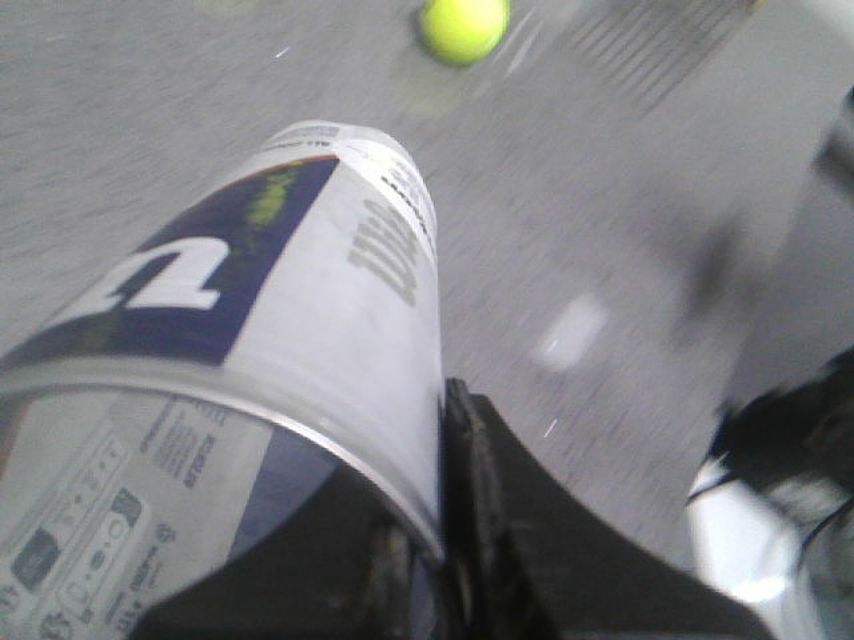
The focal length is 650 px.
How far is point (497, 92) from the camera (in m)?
0.54
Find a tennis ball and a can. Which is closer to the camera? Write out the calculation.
Tennis ball: pixel (461, 30), depth ≈ 49.8 cm
Can: pixel (256, 354), depth ≈ 8.5 cm
Depths: 8.5 < 49.8
Answer: can
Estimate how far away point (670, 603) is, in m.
0.06
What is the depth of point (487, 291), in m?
0.41
